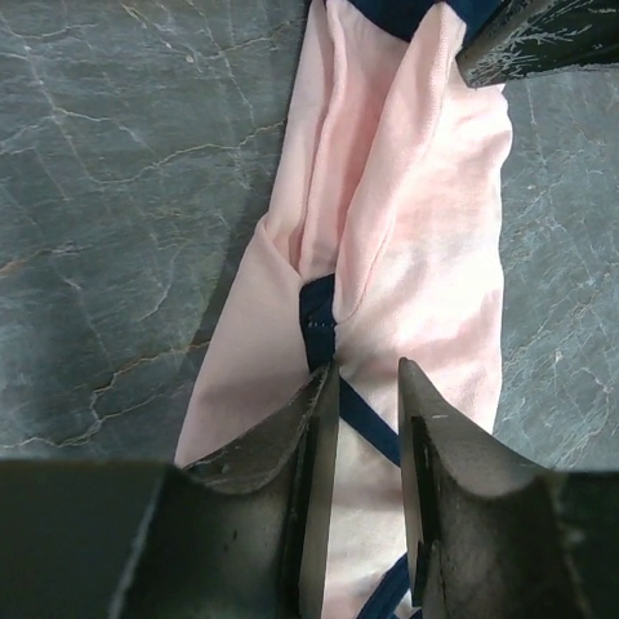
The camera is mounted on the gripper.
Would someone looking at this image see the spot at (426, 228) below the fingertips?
No.
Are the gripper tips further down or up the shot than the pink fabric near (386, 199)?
In the shot, the gripper tips appear further down.
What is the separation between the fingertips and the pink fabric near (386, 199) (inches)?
2.0 in in a straight line.
